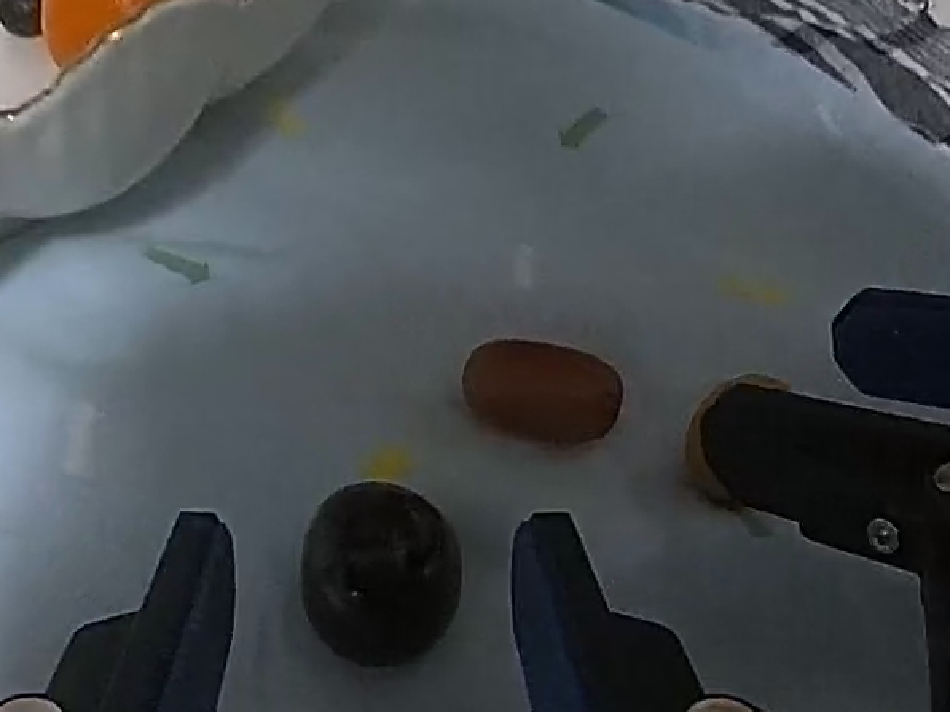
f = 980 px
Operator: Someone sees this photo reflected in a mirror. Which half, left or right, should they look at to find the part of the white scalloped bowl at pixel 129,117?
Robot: right
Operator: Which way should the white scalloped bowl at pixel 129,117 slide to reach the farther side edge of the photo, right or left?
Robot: right
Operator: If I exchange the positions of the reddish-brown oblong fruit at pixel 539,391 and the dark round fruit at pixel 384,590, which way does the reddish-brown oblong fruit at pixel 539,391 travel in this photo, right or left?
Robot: left
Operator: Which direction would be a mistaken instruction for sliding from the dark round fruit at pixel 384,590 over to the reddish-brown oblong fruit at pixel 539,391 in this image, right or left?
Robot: left
